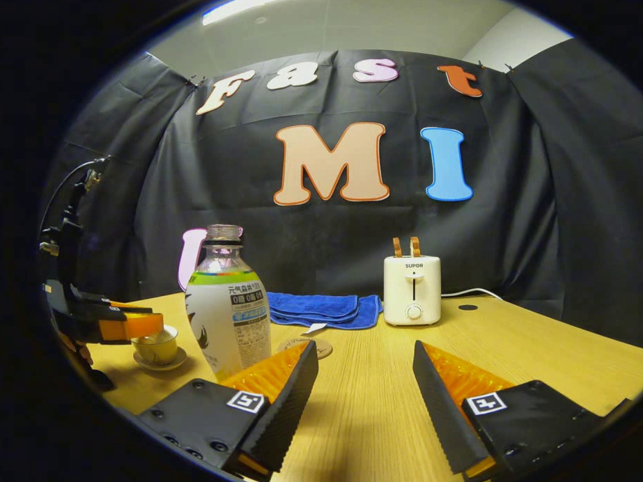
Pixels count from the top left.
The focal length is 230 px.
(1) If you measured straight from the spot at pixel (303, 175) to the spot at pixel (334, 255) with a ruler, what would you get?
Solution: The spot at pixel (303, 175) and the spot at pixel (334, 255) are 31.3 centimetres apart.
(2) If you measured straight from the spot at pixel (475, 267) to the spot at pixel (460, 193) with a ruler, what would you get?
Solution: The spot at pixel (475, 267) and the spot at pixel (460, 193) are 29.5 centimetres apart.
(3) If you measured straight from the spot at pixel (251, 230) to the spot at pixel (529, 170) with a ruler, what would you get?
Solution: The spot at pixel (251, 230) and the spot at pixel (529, 170) are 116.0 centimetres apart.
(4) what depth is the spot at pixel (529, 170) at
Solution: Relative to the camera, the spot at pixel (529, 170) sits at a depth of 59.5 centimetres.
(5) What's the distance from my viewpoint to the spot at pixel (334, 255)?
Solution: The range from the camera to the spot at pixel (334, 255) is 70.1 centimetres.
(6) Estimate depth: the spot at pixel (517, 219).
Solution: In camera coordinates, the spot at pixel (517, 219) has a depth of 57.7 centimetres.
